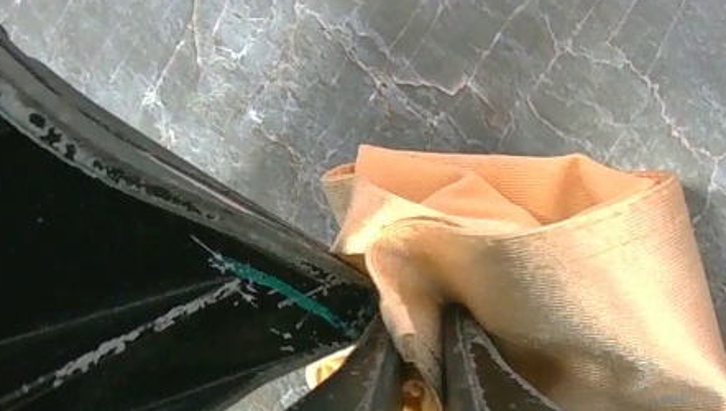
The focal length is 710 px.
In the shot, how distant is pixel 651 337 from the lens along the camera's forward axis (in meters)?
0.117

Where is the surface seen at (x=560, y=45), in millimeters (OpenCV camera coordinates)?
(43, -35, 152)

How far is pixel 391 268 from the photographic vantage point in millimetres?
131

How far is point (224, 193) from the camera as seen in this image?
0.123 meters

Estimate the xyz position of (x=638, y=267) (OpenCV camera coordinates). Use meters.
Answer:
(0.048, 0.011, 0.119)

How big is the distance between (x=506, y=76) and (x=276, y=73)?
0.064m

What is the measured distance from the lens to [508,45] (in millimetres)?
158

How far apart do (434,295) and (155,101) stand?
4.69 inches

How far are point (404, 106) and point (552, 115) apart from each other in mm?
37

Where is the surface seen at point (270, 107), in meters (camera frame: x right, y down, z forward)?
(-0.024, -0.025, 0.192)

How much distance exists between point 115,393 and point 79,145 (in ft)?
0.146

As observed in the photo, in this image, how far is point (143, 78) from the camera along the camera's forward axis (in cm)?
21.8

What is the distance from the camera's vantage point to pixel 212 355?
128 mm

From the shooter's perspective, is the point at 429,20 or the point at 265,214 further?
the point at 429,20

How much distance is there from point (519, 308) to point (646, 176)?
41mm

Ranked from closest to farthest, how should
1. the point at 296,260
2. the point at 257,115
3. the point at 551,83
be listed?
the point at 296,260, the point at 551,83, the point at 257,115

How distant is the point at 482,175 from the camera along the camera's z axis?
0.473 feet

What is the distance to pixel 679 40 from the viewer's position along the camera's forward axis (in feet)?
0.457

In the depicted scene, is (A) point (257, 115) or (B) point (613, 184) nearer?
(B) point (613, 184)

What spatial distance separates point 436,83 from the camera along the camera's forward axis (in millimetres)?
167

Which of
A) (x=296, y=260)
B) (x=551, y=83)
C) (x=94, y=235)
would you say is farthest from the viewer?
(x=551, y=83)

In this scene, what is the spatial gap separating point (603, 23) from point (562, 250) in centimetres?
5.7

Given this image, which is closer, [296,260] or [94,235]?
[94,235]
